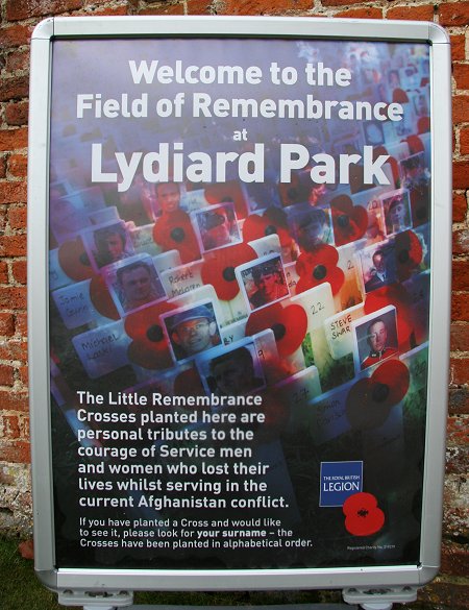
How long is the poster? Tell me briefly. About 1.15 m.
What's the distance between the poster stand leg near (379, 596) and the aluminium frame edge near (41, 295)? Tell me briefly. Just about 1.03 m.
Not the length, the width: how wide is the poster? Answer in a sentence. It's about 0.82 m across.
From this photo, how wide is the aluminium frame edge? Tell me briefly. About 0.92 m.
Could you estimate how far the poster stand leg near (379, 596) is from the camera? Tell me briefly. Roughly 1.77 m.
